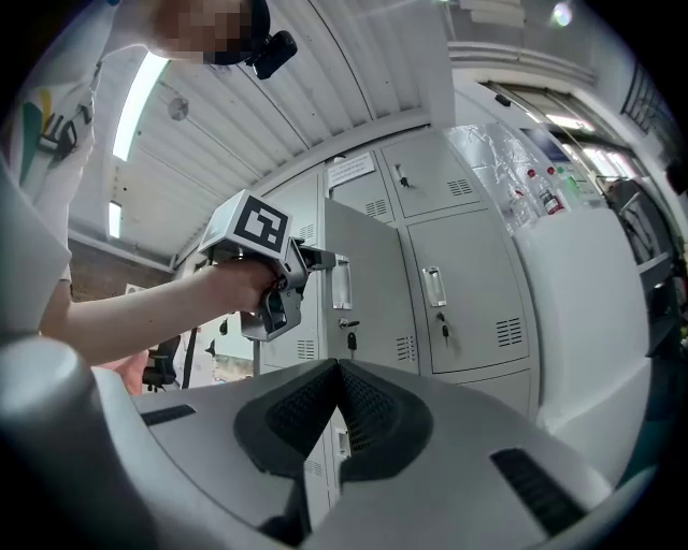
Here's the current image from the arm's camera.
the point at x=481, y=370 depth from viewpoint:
28.9 cm.
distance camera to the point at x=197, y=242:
242.2 cm.
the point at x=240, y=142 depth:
125.1 cm.
